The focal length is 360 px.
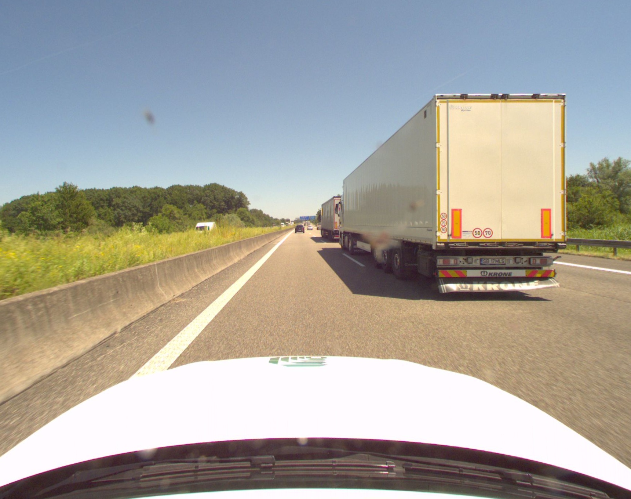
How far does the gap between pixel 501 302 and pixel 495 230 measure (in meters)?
1.49

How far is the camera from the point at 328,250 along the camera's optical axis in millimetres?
21207

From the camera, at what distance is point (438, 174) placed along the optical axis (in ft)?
22.6

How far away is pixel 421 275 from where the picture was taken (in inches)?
343

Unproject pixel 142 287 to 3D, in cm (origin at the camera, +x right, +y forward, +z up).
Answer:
(-313, 631, -68)

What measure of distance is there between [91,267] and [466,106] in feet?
21.2

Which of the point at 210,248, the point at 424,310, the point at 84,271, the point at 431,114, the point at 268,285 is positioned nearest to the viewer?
the point at 84,271

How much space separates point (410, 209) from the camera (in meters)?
8.53

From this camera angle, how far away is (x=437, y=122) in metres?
6.76

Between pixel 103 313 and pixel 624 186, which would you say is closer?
pixel 103 313

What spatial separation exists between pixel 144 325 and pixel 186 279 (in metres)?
3.12

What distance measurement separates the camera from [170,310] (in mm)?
6426

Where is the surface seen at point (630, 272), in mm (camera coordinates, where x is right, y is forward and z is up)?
(9552, 11578, -644)

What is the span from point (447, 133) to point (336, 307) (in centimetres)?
370

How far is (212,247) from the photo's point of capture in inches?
494

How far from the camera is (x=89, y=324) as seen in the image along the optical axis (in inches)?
180

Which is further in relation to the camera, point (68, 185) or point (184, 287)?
point (68, 185)

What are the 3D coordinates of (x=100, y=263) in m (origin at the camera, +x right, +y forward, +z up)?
(-3.51, 5.63, -0.22)

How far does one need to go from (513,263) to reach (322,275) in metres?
5.49

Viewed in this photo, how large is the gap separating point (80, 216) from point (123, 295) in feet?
229

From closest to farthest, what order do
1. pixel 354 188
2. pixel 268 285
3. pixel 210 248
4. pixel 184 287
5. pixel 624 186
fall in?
pixel 184 287 → pixel 268 285 → pixel 210 248 → pixel 354 188 → pixel 624 186

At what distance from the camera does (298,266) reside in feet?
43.7
